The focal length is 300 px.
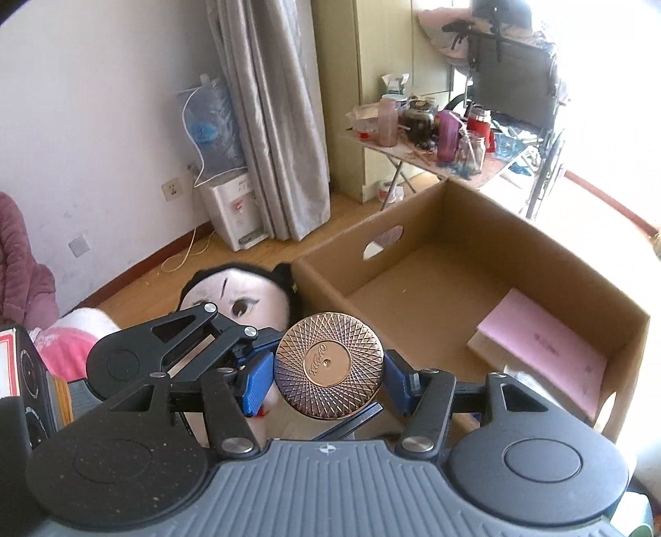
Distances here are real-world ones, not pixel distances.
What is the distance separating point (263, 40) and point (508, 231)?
96.5cm

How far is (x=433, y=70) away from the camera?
1249 mm

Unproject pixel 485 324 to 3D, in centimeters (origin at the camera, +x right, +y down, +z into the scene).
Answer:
(19.7, 5.2, 34.5)

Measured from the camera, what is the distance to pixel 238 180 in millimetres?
1182

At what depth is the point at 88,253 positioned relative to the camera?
43.41 inches

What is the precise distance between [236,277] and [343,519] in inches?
12.72

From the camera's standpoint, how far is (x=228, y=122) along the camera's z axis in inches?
39.61

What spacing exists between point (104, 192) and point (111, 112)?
13.91 inches

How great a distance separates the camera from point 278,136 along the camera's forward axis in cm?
105.0

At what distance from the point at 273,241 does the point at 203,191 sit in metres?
0.403

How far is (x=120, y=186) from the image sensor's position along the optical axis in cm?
106.4

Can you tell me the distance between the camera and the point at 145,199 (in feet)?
3.888

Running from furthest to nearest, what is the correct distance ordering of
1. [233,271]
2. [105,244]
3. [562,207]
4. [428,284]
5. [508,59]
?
[562,207], [105,244], [508,59], [428,284], [233,271]

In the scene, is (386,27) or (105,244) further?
(105,244)

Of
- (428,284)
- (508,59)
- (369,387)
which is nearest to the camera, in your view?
(369,387)

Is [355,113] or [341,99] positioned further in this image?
[341,99]

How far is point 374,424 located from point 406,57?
4.828 feet

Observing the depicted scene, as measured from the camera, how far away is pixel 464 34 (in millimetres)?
877

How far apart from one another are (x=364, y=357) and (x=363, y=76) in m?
1.294

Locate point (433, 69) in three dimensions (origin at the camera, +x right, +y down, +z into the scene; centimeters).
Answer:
(55.2, -111.0, 124.5)

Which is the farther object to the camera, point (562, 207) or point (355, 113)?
point (562, 207)

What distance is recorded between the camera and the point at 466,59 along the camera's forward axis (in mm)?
1059

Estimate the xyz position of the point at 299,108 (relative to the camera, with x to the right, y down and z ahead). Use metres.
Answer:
(-0.101, -0.635, 0.984)
